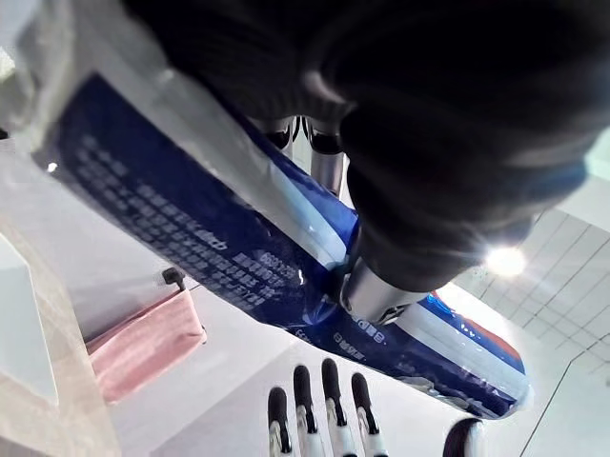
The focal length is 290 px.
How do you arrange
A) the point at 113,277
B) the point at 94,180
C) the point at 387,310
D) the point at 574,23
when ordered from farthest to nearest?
the point at 113,277
the point at 387,310
the point at 94,180
the point at 574,23

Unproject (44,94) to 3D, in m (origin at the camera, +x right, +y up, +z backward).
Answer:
(-0.051, 0.027, -0.055)

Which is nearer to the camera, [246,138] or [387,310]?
[246,138]

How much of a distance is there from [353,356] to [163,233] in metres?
0.08

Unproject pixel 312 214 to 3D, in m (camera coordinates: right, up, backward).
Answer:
(0.000, 0.007, -0.087)

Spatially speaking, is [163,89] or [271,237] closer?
[163,89]

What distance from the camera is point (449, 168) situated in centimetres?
5.4

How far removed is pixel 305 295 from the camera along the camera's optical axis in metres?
0.10

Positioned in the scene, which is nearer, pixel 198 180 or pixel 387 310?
pixel 198 180

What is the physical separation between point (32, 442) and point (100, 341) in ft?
1.96

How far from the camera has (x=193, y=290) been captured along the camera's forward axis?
0.98 meters

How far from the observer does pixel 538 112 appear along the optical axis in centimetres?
4.6

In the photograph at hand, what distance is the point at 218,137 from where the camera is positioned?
65mm

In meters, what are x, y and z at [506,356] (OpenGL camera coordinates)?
(0.085, -0.052, -0.126)

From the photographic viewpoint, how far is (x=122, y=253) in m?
0.73

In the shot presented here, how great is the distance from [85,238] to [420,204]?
79.7cm

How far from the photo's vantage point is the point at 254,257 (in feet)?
0.28

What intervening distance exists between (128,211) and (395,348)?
99 mm

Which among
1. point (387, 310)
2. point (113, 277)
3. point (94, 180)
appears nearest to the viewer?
point (94, 180)

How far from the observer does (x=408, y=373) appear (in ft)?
0.38

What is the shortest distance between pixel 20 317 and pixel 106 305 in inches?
17.62

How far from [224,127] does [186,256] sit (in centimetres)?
3.7

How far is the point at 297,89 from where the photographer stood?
0.206ft
